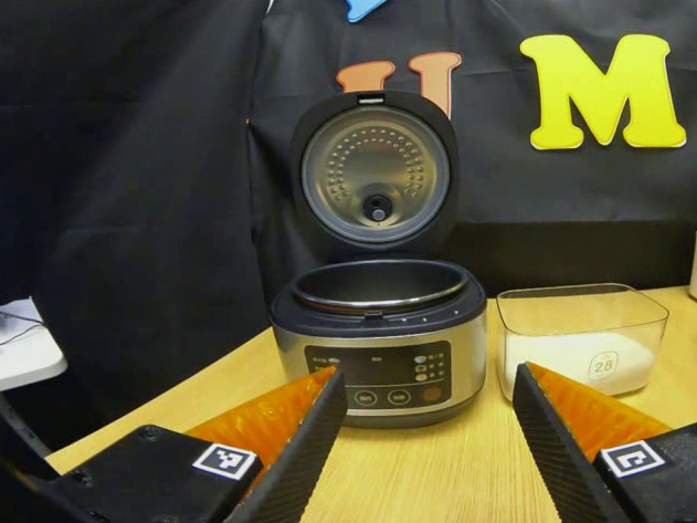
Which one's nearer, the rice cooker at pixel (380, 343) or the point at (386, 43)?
rice cooker at pixel (380, 343)
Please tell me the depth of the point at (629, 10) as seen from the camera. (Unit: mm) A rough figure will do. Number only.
360
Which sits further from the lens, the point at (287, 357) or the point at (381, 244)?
point at (381, 244)
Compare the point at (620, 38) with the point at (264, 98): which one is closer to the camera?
point at (620, 38)
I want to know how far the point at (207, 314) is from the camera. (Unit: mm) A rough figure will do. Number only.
872
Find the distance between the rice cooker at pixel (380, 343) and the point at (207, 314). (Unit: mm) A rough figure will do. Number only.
743
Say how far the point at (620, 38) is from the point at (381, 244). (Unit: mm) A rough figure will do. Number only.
678
